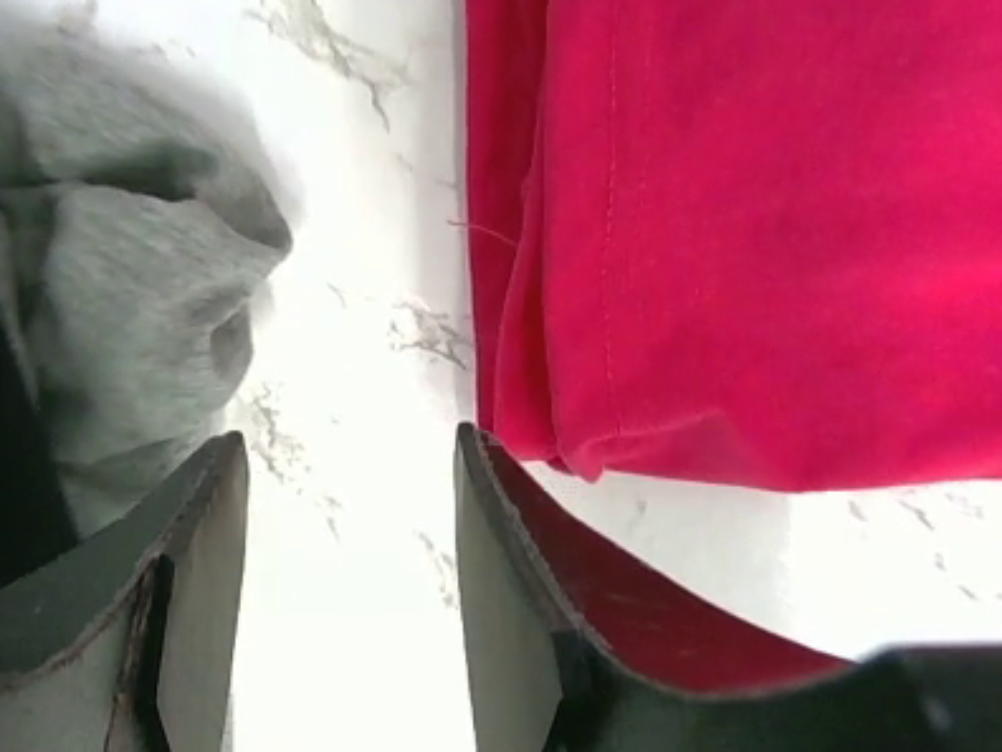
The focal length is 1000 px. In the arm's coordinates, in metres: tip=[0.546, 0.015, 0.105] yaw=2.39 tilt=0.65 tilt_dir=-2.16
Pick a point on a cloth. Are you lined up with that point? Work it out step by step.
Cloth: at (810, 24)
Spot straight below the gripper: (396, 318)
Gap right in the image ~ 0.084 m
Gap up in the image ~ 0.066 m
Image right, in the arm's axes = (cos(yaw), sin(yaw)) = (cos(2.39), sin(2.39)) = (-0.731, 0.683)
Image up, in the arm's axes = (-sin(yaw), cos(yaw)) = (-0.683, -0.731)
Move = gap right * image right + gap up * image up = 0.084 * (-0.731, 0.683) + 0.066 * (-0.683, -0.731) = (-0.106, 0.009) m
New position = tip + move = (0.546, 0.015) + (-0.106, 0.009) = (0.440, 0.024) m
Distance to move = sqrt((-0.106)**2 + 0.009**2) = 0.106 m
Lined up (within 0.02 m)? 0.106 >= 0.02, so no
